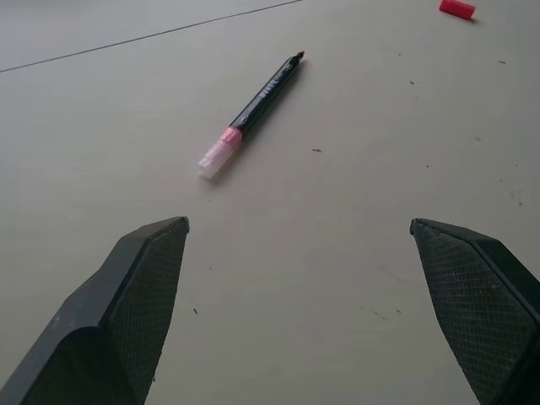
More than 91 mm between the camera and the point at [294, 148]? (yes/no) Yes
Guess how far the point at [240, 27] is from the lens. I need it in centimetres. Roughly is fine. 28 cm
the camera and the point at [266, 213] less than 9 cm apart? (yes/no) No
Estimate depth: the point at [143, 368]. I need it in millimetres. 69 mm
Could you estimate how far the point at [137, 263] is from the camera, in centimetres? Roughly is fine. 7 cm
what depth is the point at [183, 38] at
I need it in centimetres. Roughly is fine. 27 cm
